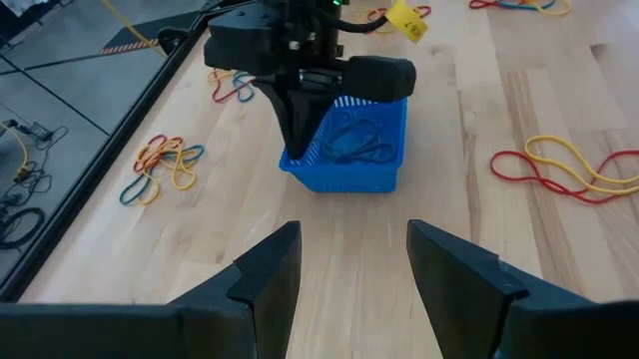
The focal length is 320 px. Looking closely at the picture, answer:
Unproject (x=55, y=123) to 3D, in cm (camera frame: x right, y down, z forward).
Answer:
(-218.0, -48.8, 261.5)

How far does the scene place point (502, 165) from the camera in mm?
304

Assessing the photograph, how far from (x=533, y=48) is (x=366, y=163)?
0.25 metres

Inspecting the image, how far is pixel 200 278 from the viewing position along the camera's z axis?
0.32 metres

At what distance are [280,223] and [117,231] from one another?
8.59 inches

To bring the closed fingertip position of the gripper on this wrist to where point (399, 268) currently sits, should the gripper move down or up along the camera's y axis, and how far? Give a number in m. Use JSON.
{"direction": "down", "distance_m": 0.054}

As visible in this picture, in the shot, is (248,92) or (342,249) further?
(248,92)

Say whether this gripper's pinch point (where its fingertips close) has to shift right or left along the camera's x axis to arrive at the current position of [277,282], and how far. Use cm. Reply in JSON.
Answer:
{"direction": "left", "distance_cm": 2.1}

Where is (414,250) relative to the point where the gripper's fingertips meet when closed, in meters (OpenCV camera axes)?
(0.018, 0.002, -0.012)

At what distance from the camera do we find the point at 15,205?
2064 millimetres

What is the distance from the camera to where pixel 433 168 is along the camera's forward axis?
0.32 metres

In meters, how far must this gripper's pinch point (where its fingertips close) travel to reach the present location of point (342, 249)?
0.19

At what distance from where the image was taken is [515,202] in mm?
279

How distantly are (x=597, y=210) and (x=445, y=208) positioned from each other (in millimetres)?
114

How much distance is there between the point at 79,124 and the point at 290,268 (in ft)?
10.18

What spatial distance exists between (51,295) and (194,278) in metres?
0.18

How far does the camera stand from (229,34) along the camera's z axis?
0.22m

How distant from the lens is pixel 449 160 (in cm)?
32.3

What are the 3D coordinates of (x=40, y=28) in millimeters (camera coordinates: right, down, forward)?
(-3769, -2068, 4290)

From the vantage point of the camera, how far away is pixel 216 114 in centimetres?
48.8

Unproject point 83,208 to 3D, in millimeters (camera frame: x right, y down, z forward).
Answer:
(-329, 36, 441)

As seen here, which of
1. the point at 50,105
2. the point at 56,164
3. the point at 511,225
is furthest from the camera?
the point at 50,105

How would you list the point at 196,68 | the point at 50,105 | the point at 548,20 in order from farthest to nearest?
the point at 50,105 → the point at 196,68 → the point at 548,20

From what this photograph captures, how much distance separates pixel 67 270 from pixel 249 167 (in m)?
0.25

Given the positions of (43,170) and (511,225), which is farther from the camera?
(43,170)

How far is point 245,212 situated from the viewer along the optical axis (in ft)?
1.17
